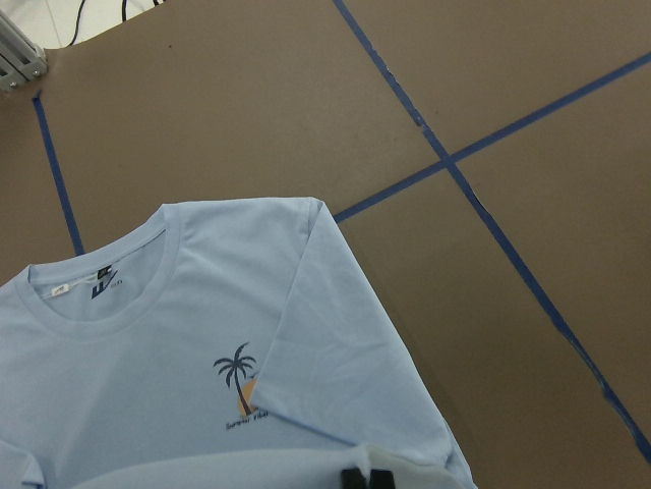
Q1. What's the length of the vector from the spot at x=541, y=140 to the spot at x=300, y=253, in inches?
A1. 10.8 in

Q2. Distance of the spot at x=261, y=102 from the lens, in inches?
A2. 21.8 in

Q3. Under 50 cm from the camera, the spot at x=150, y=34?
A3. no

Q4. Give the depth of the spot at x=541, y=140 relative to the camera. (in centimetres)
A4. 48.3 cm

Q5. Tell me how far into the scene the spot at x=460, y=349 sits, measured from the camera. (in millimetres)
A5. 424 mm

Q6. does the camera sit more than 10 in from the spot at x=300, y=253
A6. yes

